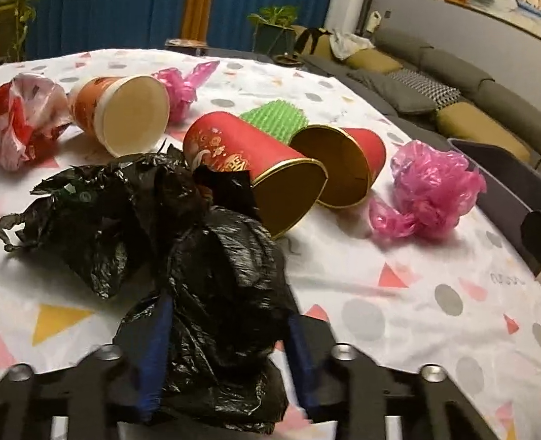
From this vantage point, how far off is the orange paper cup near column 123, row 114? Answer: 0.213 metres
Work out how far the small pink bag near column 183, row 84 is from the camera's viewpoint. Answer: 0.291 metres
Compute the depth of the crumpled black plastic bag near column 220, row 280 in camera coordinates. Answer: 0.101 metres
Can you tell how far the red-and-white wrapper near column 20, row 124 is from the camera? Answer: 0.176 metres
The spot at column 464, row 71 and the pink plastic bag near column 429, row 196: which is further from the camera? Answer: the spot at column 464, row 71
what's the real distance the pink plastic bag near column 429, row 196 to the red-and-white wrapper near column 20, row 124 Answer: 0.353 metres
